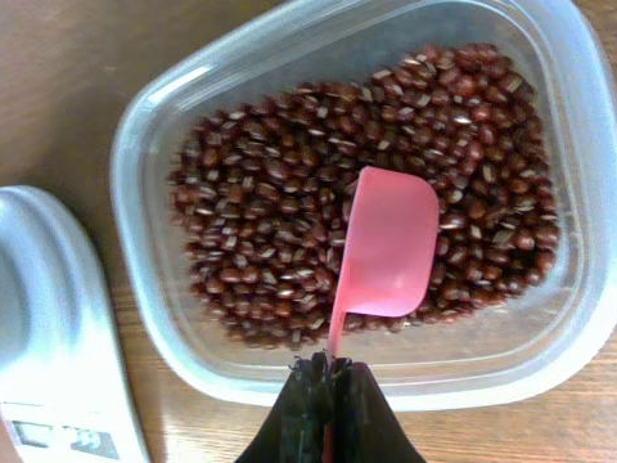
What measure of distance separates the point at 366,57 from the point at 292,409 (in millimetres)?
106

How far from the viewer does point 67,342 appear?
0.282m

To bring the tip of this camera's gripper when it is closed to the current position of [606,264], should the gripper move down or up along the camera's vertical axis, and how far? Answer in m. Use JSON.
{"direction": "up", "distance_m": 0.028}

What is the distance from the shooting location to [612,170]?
0.082 m

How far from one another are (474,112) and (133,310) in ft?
0.830

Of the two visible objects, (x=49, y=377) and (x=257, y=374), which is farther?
(x=49, y=377)

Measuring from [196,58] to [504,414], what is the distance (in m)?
0.183

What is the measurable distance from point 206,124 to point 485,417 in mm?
169

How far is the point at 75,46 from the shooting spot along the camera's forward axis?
0.286 meters

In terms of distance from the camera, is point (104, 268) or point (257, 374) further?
point (104, 268)

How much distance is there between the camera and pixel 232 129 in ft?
0.517

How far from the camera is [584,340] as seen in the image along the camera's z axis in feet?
0.297

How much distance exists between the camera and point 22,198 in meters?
0.290

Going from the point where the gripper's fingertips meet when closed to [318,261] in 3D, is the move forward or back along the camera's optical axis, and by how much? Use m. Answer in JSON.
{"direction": "forward", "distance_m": 0.060}

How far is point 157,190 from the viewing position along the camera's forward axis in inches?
6.62

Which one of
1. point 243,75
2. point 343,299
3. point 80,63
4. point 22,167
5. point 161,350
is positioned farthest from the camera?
point 22,167

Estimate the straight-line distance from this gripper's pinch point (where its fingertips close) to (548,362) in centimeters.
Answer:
5.1

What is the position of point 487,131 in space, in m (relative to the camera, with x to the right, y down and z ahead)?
(0.056, -0.031, 0.126)

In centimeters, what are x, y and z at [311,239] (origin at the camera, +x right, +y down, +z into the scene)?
(0.2, 0.3, 15.4)

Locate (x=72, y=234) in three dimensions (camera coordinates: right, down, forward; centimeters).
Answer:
(-15.4, 0.2, 28.5)

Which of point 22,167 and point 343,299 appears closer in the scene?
point 343,299

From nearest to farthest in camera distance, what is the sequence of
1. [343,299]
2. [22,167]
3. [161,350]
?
[343,299], [161,350], [22,167]

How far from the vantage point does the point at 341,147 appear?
14.7 centimetres

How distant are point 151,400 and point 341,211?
0.225 meters

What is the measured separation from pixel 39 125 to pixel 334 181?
274 millimetres

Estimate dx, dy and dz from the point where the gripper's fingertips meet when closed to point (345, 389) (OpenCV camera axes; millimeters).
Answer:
(0, -4, -15)

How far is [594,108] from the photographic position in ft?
0.269
